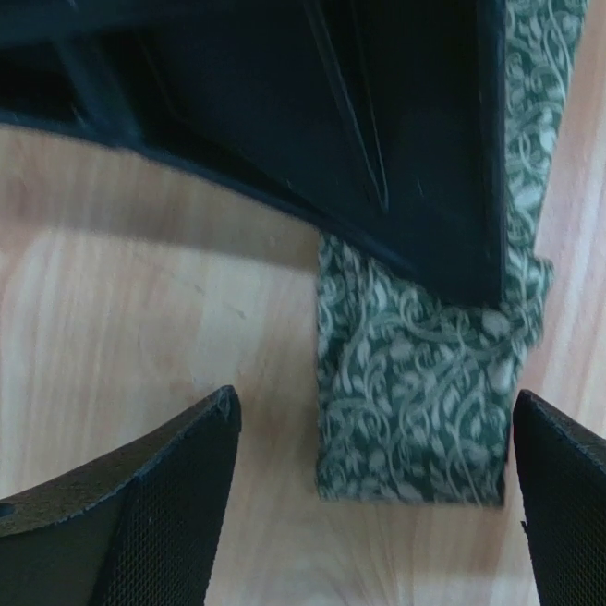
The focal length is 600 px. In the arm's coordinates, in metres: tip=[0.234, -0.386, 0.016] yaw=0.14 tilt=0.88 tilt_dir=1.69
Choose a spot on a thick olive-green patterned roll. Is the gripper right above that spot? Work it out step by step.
Thick olive-green patterned roll: pixel (420, 363)
Spot straight below the gripper: (374, 407)
Error right in the picture ≈ 0.010 m
Error up in the picture ≈ 0.011 m
Picture right, in the arm's axes = (cos(yaw), sin(yaw)) = (cos(0.14), sin(0.14)) = (0.990, 0.140)
Picture up, in the arm's axes = (-sin(yaw), cos(yaw)) = (-0.140, 0.990)
Move = error right × picture right + error up × picture up = 0.010 × (0.990, 0.140) + 0.011 × (-0.140, 0.990) = (0.008, 0.012) m
Goal = tip + move = (0.234, -0.386) + (0.008, 0.012) = (0.242, -0.374) m
Length of the move = √(0.008² + 0.012²) = 0.014 m
Lined up (within 0.02 m)? 0.014 < 0.02, so yes
